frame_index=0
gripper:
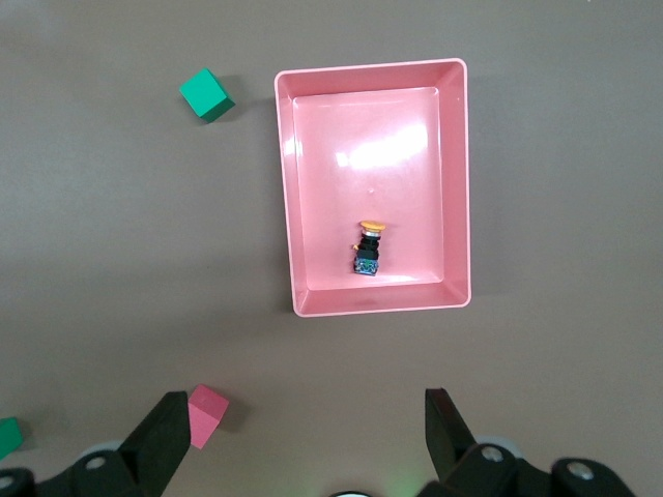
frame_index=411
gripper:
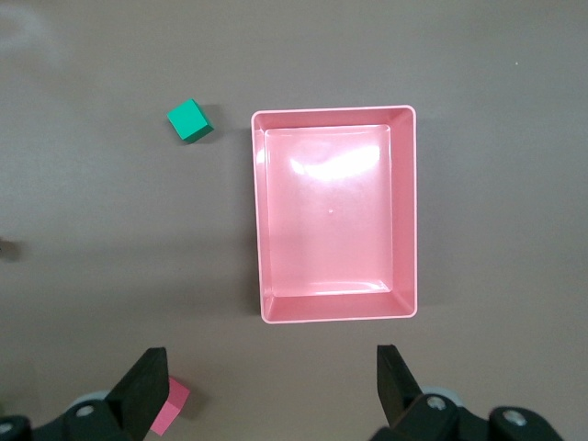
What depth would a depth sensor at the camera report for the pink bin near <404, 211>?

58.2 cm

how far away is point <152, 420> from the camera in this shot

13.1 cm

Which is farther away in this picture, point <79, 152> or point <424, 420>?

Point <79, 152>

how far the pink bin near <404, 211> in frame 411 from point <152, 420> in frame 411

51.4 cm

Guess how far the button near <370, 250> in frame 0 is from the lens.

60.3 cm

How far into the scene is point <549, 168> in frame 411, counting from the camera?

62.1 cm

